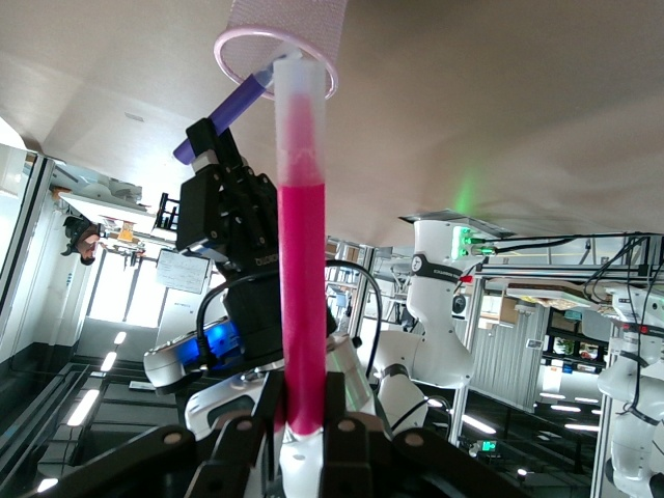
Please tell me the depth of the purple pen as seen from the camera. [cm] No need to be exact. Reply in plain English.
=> The depth is 31 cm.
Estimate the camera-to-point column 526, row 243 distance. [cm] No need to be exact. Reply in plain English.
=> About 100 cm.
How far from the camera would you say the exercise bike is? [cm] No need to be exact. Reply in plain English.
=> I can't find the exercise bike in this picture.
